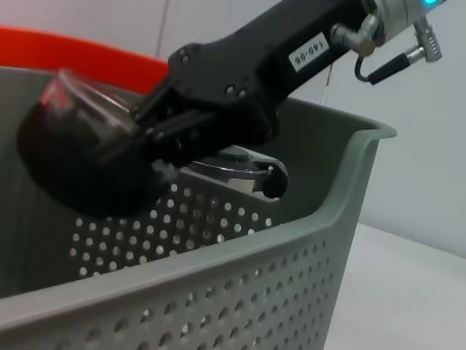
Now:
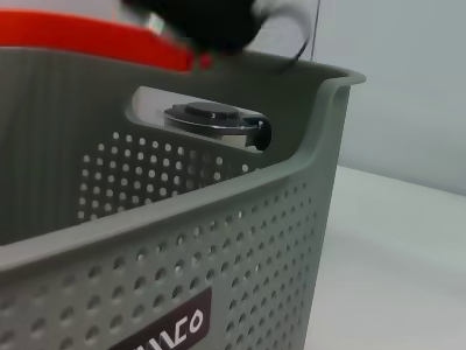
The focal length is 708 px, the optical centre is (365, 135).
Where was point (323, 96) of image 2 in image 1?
[353, 149]
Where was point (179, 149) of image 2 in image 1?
[186, 191]
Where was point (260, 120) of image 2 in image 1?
[270, 165]
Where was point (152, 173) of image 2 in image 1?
[154, 214]
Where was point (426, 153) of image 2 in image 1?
[434, 212]
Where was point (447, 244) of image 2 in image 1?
[453, 311]
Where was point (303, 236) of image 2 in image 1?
[317, 299]
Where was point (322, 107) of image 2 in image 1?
[351, 161]
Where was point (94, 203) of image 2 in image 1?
[90, 241]
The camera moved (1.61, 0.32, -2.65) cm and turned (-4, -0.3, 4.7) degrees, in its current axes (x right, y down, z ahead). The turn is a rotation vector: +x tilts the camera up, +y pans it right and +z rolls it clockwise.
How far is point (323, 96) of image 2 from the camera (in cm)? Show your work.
In image 1: (353, 149)
Lens distortion: small
Corrected for the turn = (353, 149) rotated by (4, 0.3, -4.7) degrees = (356, 100)
Shift in x = 356 − 323 = 33 px
Pixels from centre = 356 − 365 = -9 px
Depth = (focal length × move right − pixels from centre × move ahead) / shift = (708 × 1.61 − (-9) × (-2.65)) / 33 = (1139.88 − 23.85) / 33 = 1116.03 / 33 = 33.8 cm
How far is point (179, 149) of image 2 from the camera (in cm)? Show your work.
In image 1: (186, 191)
Lens distortion: small
Corrected for the turn = (186, 191) rotated by (4, 0.3, -4.7) degrees = (194, 156)
Shift in x = 194 − 179 = 15 px
Pixels from centre = 194 − 365 = -171 px
Depth = (focal length × move right − pixels from centre × move ahead) / shift = (708 × 1.61 − (-171) × (-2.65)) / 15 = (1139.88 − 453.15) / 15 = 686.73 / 15 = 45.8 cm
